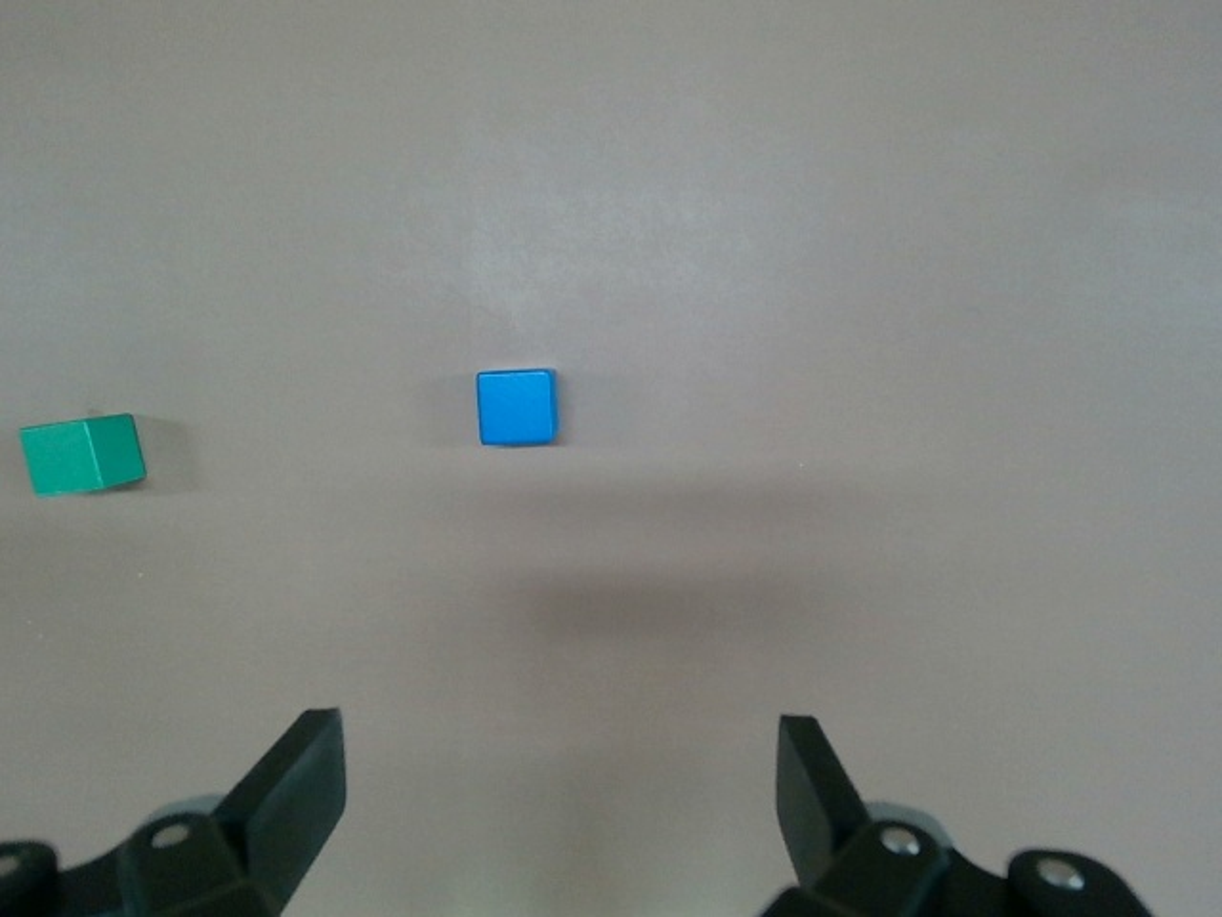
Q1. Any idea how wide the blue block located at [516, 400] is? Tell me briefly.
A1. Approximately 5.4 centimetres.

